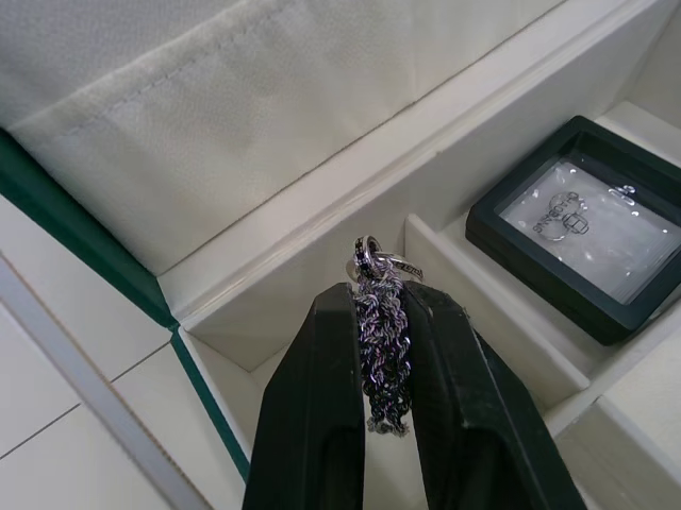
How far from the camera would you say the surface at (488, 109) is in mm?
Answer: 139 mm
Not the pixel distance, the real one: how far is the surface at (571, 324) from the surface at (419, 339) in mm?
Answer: 103 mm
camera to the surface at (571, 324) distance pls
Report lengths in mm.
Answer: 151 mm
